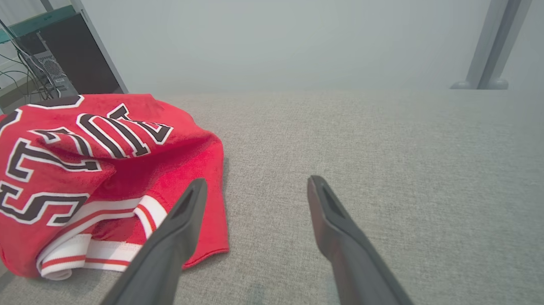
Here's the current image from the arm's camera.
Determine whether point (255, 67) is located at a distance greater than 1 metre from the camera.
no
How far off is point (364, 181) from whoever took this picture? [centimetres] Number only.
21.1
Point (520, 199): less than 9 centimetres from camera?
no
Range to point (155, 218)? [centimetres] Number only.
19.2
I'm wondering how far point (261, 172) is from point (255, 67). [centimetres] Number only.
49.0
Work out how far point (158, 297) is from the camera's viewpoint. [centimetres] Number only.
6.2
